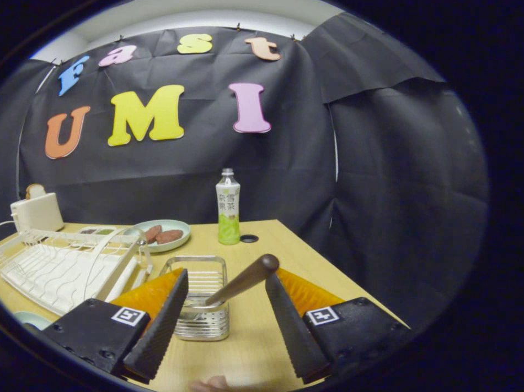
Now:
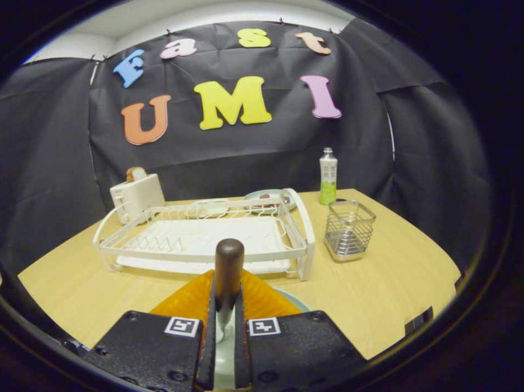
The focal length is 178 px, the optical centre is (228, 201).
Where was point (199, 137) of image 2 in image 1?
[107, 154]
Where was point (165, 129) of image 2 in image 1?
[77, 143]
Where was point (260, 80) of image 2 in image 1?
[180, 89]
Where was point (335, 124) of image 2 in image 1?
[263, 140]
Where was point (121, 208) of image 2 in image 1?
[23, 227]
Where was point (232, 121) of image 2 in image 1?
[140, 137]
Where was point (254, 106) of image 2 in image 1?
[166, 119]
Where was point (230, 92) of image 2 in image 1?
[144, 103]
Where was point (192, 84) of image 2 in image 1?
[112, 94]
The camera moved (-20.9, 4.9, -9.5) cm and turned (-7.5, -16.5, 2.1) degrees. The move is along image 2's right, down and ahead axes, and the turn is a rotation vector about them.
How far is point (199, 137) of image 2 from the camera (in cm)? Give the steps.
In image 1: (107, 154)
Lens distortion: too large to triangulate
Depth ≈ 77.0 cm
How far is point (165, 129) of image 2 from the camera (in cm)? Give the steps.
In image 1: (77, 143)
Lens distortion: too large to triangulate
Depth ≈ 76.3 cm
